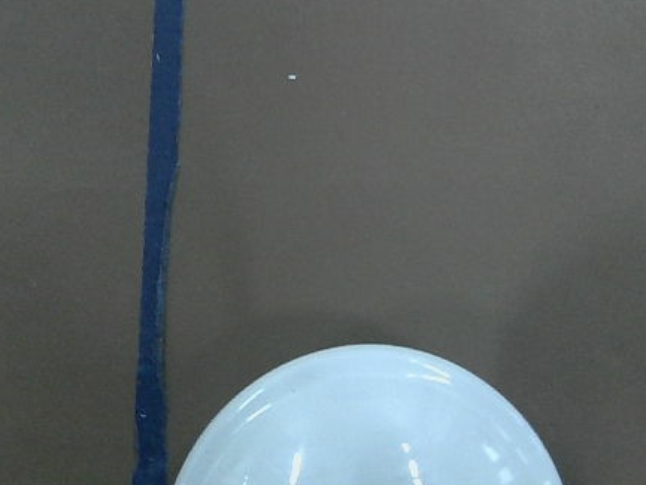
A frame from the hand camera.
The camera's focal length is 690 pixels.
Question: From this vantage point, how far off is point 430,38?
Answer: It's about 230 millimetres away.

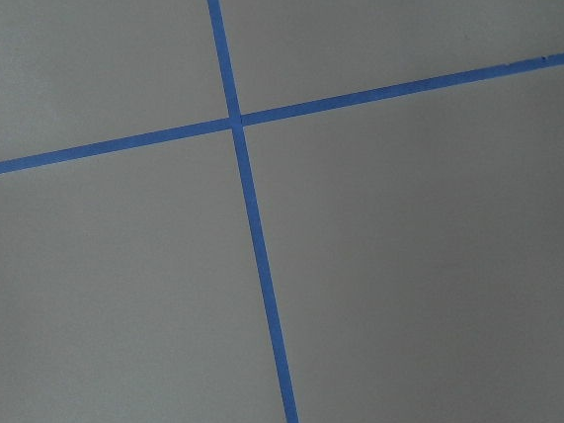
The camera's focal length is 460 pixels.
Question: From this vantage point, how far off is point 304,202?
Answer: It's about 382 millimetres away.

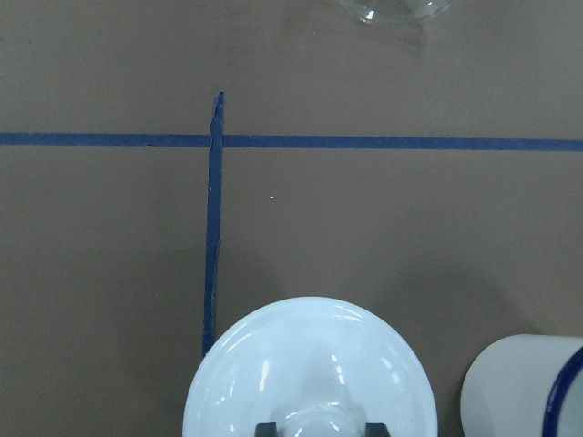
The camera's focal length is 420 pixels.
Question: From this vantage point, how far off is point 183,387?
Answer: It's about 268 millimetres away.

